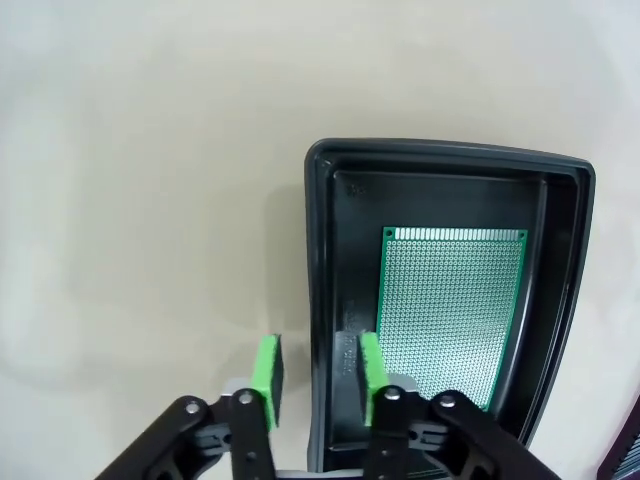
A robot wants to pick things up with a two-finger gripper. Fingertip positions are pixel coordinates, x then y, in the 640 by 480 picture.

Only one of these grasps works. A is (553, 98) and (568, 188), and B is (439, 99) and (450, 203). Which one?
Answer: B

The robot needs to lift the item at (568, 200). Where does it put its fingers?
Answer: [[481, 111], [492, 204]]

